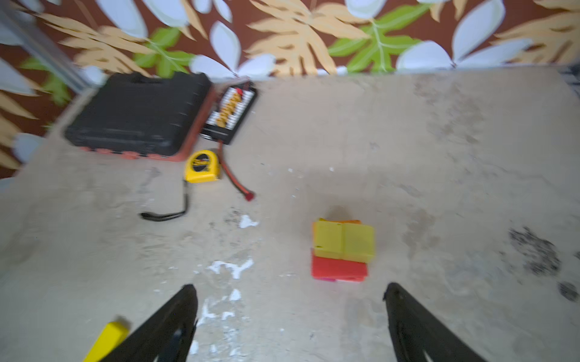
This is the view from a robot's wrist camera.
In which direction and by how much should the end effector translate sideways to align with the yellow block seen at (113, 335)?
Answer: The left/right gap between the gripper fingers and the yellow block seen at (113, 335) measures 22.9 centimeters left.
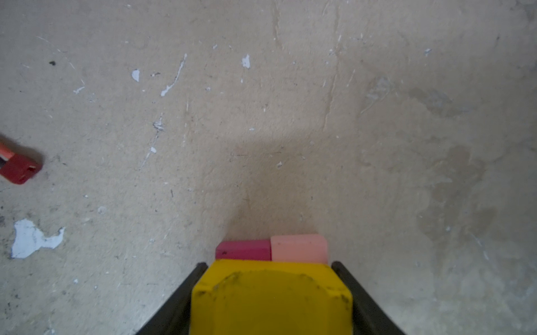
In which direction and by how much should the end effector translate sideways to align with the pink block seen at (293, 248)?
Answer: The left/right gap between the gripper fingers and the pink block seen at (293, 248) measures 1.4 centimeters right.
